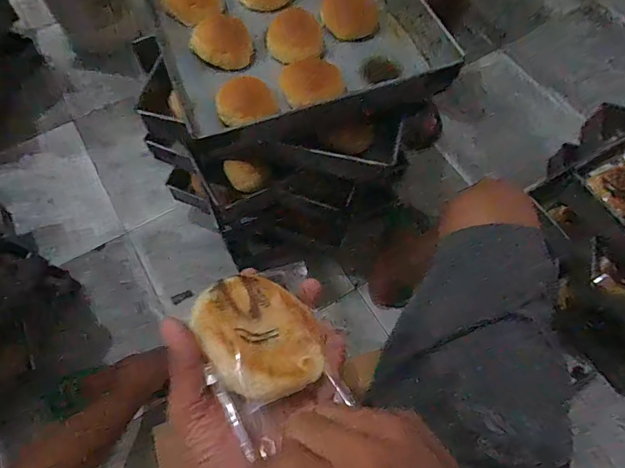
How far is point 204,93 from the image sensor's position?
0.771 metres

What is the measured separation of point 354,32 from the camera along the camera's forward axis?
2.295 ft

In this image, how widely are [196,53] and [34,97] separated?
73.6cm

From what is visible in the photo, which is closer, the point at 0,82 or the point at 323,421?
the point at 323,421

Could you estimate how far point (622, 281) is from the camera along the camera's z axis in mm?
380

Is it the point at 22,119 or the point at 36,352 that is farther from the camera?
the point at 22,119

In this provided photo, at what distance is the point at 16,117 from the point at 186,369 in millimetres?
1164

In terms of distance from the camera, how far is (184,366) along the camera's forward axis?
0.265 metres

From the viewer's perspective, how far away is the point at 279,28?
65.4 cm

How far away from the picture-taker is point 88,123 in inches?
44.72

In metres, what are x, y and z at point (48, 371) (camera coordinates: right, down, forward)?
(-0.503, 0.261, 0.754)

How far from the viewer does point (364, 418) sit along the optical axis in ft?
0.790

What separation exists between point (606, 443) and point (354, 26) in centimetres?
65.1

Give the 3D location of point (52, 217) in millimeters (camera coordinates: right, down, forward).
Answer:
(-642, -40, 979)

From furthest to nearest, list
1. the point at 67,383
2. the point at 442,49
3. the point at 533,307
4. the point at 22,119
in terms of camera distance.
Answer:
1. the point at 22,119
2. the point at 67,383
3. the point at 442,49
4. the point at 533,307

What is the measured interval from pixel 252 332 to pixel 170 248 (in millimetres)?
751

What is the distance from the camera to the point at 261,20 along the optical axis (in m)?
0.778

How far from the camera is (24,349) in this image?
71.8 centimetres

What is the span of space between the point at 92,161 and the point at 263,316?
39.48 inches

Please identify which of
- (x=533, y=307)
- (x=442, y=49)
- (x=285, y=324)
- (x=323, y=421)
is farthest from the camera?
(x=442, y=49)

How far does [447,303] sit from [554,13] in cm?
37.9

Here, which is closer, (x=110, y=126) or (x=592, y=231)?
(x=592, y=231)

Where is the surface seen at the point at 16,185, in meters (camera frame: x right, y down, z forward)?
(-0.756, -0.125, 1.009)
